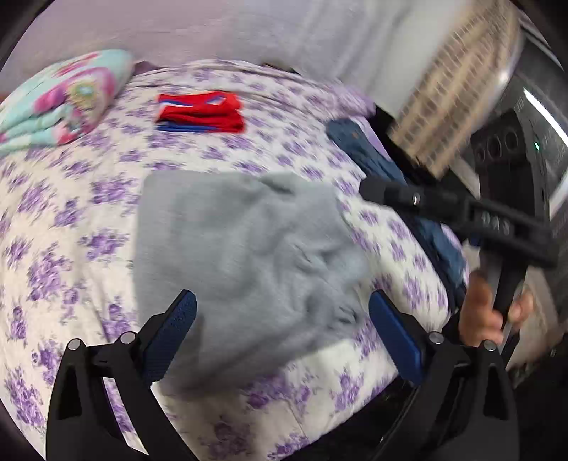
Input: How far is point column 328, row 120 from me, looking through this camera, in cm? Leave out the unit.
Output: 74.9
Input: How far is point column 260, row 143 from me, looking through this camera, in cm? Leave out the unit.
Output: 47.2
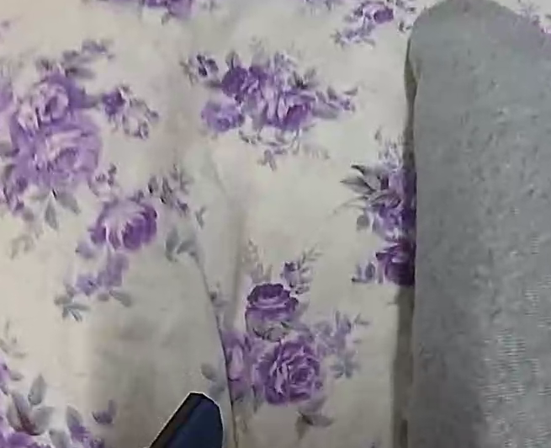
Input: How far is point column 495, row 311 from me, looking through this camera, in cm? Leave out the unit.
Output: 11.6
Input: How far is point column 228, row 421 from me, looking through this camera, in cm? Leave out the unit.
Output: 13.5
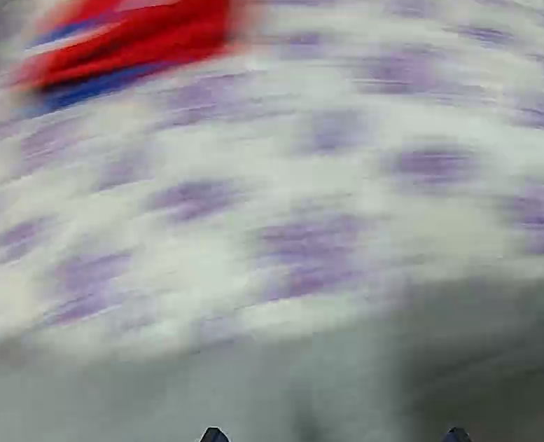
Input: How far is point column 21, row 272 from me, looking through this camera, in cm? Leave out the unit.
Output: 28.4
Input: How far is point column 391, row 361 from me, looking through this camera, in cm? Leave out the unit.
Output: 20.8
